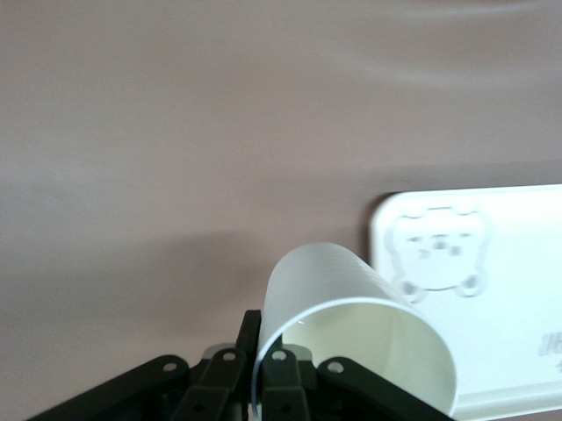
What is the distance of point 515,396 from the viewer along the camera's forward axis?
33.4cm

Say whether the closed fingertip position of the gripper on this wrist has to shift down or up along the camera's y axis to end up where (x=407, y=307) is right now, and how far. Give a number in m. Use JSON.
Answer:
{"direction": "up", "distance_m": 0.029}

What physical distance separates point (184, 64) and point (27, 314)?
0.233 metres

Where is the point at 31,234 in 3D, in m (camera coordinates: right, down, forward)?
(-0.196, 0.016, 0.261)

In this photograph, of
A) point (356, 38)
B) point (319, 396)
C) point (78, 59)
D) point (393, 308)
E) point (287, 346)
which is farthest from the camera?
point (356, 38)

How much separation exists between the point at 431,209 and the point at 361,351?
0.172 m

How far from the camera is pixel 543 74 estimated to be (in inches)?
12.51

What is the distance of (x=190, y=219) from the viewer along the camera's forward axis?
0.915ft

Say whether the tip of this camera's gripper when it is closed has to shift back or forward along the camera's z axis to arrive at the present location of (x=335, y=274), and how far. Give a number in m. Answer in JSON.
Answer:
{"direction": "back", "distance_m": 0.020}

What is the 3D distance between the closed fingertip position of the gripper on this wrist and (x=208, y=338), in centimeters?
14.2

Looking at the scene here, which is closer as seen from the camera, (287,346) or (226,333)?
(287,346)

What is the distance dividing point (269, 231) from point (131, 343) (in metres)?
0.146

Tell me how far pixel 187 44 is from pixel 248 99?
2.50 inches

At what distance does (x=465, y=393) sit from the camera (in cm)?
32.5

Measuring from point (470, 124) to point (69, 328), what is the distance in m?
0.386

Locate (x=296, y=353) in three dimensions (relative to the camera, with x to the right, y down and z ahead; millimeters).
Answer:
(5, 53, 128)

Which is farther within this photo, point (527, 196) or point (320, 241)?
point (527, 196)

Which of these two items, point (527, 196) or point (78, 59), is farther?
point (527, 196)

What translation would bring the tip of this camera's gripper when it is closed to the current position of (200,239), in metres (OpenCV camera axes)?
(-0.058, -0.042, 0.117)

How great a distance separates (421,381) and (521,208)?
0.255 meters

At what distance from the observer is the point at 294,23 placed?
0.920 feet

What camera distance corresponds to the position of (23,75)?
253mm

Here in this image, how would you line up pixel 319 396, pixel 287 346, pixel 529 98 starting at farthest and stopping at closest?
pixel 529 98
pixel 287 346
pixel 319 396

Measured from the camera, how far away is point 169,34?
267 millimetres

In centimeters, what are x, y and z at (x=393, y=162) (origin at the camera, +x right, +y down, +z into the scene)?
(9.8, -4.6, 30.1)

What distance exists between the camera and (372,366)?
0.171m

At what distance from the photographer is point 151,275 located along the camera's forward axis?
277 mm
